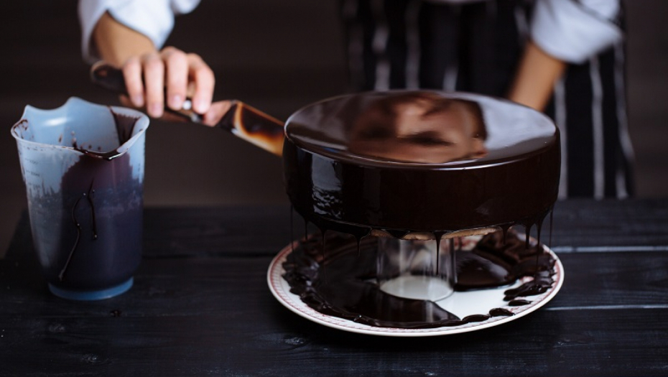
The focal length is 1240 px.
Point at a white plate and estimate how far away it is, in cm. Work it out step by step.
Position in the image: (447, 304)
Edge pixels: (279, 301), (544, 304)
Size in pixels = sqrt((544 - 279)**2 + (304 - 301)**2) = 265 px
Real size ~ 22.0 cm
Depth = focal length * real size / size in pixels = 1240 * 22.0 / 265 = 102.9 cm
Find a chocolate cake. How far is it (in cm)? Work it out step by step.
Position in the image: (419, 198)
Edge pixels: (296, 209), (557, 183)
Size in pixels = sqrt((557 - 296)**2 + (209 - 183)**2) = 262 px
Real size ~ 21.0 cm
Depth = focal length * real size / size in pixels = 1240 * 21.0 / 262 = 99.4 cm
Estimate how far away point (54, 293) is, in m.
1.081
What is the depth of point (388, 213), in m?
0.953
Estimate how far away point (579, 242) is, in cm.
118.2
